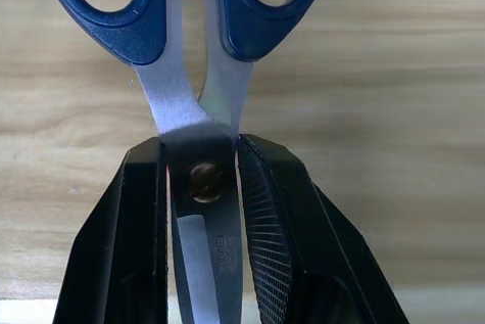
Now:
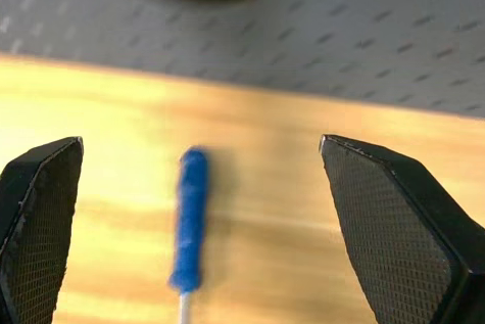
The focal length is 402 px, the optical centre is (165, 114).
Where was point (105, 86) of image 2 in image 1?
out of view
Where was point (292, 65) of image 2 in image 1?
out of view
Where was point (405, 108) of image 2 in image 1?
out of view
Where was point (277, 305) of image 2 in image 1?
[43, 72]
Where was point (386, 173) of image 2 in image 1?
on the gripper
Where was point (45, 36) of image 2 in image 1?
out of view
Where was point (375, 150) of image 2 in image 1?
on the gripper
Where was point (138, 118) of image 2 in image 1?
out of view
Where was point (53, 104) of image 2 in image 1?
out of view
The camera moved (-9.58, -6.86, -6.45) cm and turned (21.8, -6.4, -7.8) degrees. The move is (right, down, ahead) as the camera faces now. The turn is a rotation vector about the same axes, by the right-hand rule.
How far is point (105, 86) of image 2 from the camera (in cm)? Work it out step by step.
Same point in image 1: out of view, so can't triangulate
Depth: about 31.2 cm
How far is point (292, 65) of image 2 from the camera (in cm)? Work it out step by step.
Same point in image 1: out of view, so can't triangulate
Depth: about 28.0 cm
